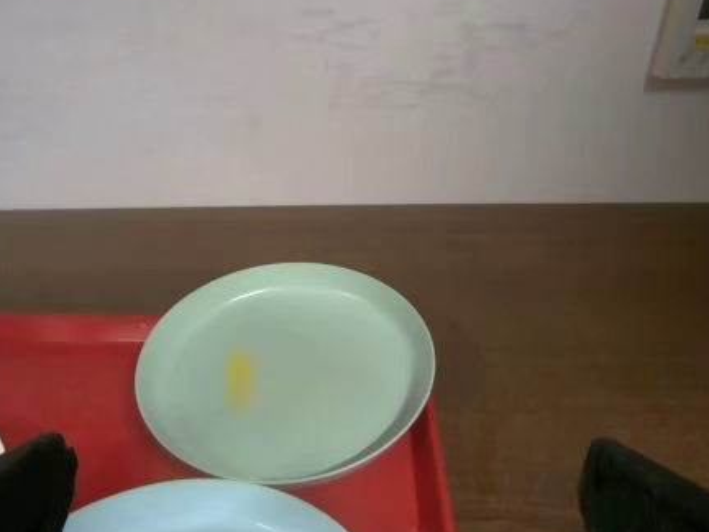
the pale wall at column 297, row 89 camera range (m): 0.558
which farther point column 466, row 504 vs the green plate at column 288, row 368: green plate at column 288, row 368
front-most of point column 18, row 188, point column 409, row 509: point column 409, row 509
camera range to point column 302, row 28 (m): 0.529
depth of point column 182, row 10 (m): 0.516
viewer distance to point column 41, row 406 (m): 0.330
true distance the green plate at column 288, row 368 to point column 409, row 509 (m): 0.120
